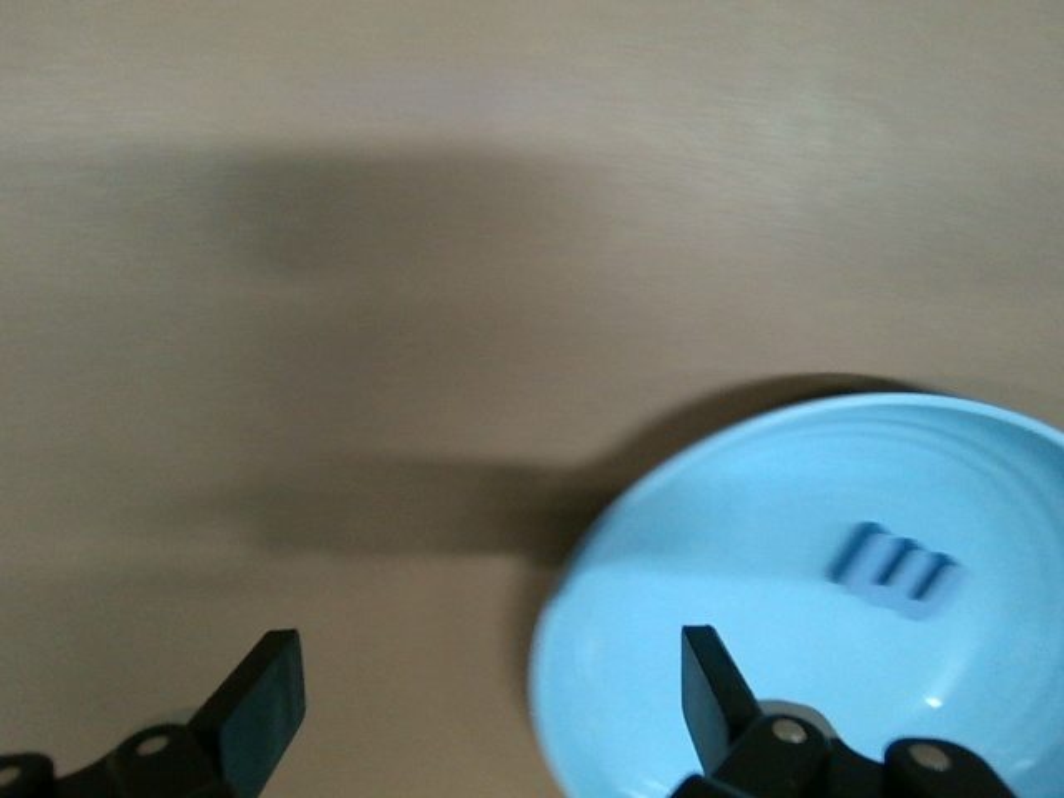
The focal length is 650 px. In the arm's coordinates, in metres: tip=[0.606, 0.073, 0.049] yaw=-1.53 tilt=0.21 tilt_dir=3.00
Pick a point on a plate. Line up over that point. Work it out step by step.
Plate: at (732, 564)
Spot straight below the gripper: (507, 532)
Gap right in the image ≈ 0.075 m
Gap up in the image ≈ -0.009 m
Image right, in the arm's axes = (cos(yaw), sin(yaw)) = (cos(-1.53), sin(-1.53)) = (0.041, -0.999)
Image up, in the arm's axes = (-sin(yaw), cos(yaw)) = (0.999, 0.041)
Move = gap right * image right + gap up * image up = 0.075 * (0.041, -0.999) + (-0.009) * (0.999, 0.041) = (-0.006, -0.075) m
Goal = tip + move = (0.606, 0.073) + (-0.006, -0.075) = (0.600, -0.002) m
Distance to move = sqrt((-0.006)^2 + (-0.075)^2) = 0.075 m
Lined up already (within 0.02 m)? 0.075 >= 0.02, so no
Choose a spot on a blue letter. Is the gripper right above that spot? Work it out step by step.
Blue letter: at (896, 572)
Spot straight below the gripper: (507, 532)
Gap right in the image ≈ 0.127 m
Gap up in the image ≈ -0.010 m
Image right, in the arm's axes = (cos(yaw), sin(yaw)) = (cos(-1.53), sin(-1.53)) = (0.041, -0.999)
Image up, in the arm's axes = (-sin(yaw), cos(yaw)) = (0.999, 0.041)
Move = gap right * image right + gap up * image up = 0.127 * (0.041, -0.999) + (-0.010) * (0.999, 0.041) = (-0.005, -0.127) m
Goal = tip + move = (0.606, 0.073) + (-0.005, -0.127) = (0.601, -0.054) m
Distance to move = sqrt((-0.005)^2 + (-0.127)^2) = 0.127 m
Lined up (within 0.02 m)? 0.127 >= 0.02, so no
